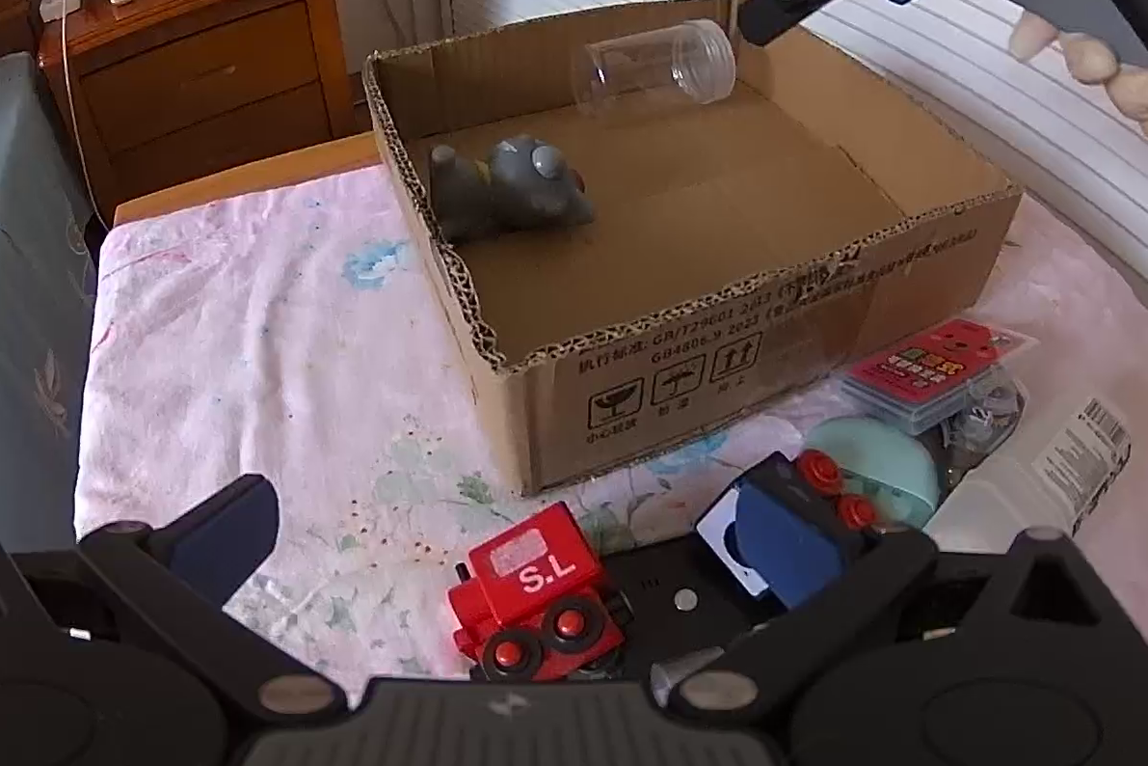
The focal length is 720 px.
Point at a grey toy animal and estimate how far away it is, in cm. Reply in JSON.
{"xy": [523, 188], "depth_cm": 31.5}
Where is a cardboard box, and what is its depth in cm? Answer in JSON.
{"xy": [775, 232], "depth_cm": 33.4}
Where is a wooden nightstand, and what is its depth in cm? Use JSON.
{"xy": [224, 63], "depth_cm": 101.3}
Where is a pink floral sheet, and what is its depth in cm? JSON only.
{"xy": [272, 332], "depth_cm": 33.2}
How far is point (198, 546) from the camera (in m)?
0.104
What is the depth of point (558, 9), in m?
1.110
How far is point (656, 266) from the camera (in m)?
0.320
